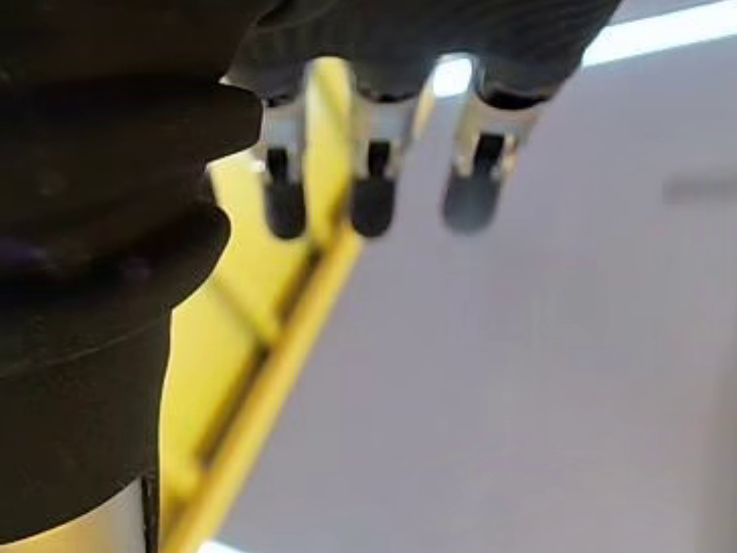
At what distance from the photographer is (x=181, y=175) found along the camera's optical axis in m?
0.063

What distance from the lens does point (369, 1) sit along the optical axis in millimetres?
83

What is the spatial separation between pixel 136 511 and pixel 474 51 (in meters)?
0.083

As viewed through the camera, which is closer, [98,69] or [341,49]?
[98,69]

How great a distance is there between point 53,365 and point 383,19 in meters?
0.063

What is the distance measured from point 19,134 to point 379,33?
59 millimetres

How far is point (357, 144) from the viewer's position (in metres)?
0.151

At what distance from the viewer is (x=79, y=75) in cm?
4.9

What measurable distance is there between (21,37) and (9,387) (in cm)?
3.3

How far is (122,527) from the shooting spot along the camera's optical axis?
0.076 metres

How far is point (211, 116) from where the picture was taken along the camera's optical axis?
6.3 centimetres

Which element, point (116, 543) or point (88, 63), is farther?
point (116, 543)

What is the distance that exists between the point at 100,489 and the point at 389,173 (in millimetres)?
112

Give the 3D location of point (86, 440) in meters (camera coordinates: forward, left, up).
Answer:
(0.065, 0.032, -0.019)

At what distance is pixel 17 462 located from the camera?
0.061 meters

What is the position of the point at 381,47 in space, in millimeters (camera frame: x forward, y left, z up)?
(96, -2, 35)

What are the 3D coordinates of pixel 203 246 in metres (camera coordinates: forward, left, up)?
(0.069, 0.019, 0.003)

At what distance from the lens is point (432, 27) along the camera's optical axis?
0.089 metres

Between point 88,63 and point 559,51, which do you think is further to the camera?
point 559,51

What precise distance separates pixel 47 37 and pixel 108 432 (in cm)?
4.3

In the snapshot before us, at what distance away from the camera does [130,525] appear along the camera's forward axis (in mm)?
78
